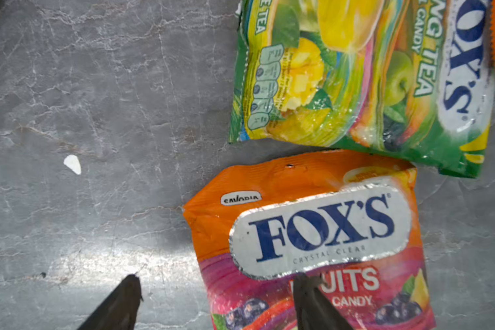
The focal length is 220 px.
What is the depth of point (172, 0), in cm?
13.4
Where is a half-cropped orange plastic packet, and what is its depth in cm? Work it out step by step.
Location: (316, 213)
Edge pixels: (206, 285), (422, 252)
Apparent size = sqrt((422 - 206)^2 + (285 - 252)^2) = 219 px
Actual size ≈ 11.6 cm
Depth = focal length * actual size / apparent size = 220 * 11.6 / 219 = 11.7 cm
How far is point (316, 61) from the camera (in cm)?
10.4
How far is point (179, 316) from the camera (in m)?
0.144
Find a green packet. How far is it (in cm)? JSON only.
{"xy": [364, 69], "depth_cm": 10.6}
